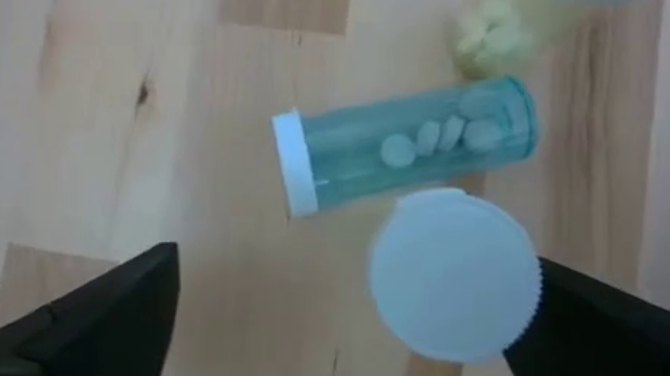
am i left of the teal bottle at (410, 160)
Answer yes or no.
Yes.

Relative to the hand, does the white-capped yellowish bottle at (456, 277) fall on the left or right?
Right.

The white-capped yellowish bottle at (456, 277) is how far from the camera? Round it.
About 7 centimeters.

